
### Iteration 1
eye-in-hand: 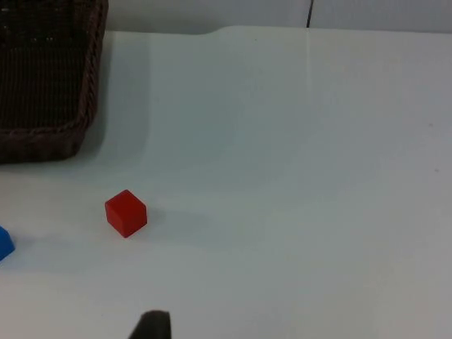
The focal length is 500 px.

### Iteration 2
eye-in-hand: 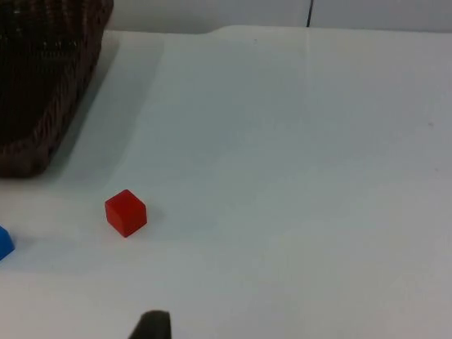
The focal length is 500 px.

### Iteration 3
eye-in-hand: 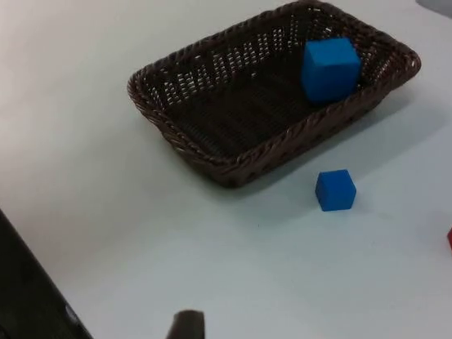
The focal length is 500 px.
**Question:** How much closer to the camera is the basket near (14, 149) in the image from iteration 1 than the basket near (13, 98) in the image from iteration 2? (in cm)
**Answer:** 11.0 cm

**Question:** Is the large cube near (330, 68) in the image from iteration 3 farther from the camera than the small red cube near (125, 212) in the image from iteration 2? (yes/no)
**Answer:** yes

